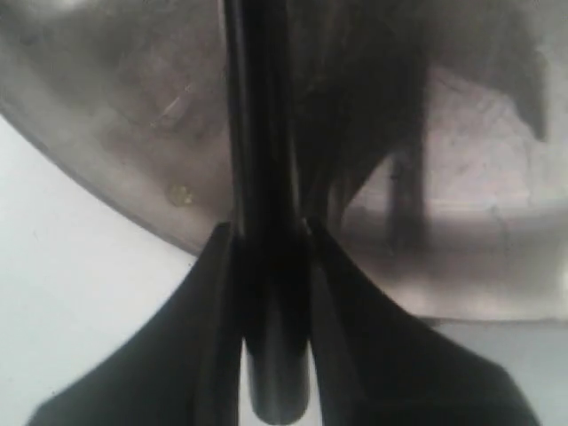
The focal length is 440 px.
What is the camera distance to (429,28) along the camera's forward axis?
0.115m

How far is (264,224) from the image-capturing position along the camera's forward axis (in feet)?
0.338

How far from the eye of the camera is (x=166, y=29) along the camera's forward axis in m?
0.123

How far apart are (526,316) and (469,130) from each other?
0.054m

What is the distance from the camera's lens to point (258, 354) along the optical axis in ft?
0.352

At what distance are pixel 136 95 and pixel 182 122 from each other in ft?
0.052

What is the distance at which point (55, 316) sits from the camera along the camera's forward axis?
0.145 m

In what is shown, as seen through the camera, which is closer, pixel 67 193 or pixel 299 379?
pixel 299 379

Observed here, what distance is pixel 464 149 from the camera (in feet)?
0.394

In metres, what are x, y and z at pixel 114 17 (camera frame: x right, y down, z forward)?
(-0.047, -0.050, 0.124)

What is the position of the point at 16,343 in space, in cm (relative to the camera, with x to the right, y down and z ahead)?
(-9.0, 5.0, 14.9)

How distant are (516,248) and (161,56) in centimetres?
11.3

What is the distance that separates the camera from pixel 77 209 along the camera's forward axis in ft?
0.462

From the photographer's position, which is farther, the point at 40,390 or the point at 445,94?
the point at 40,390

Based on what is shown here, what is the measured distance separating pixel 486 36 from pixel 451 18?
1.0 cm

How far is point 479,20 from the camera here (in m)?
0.114
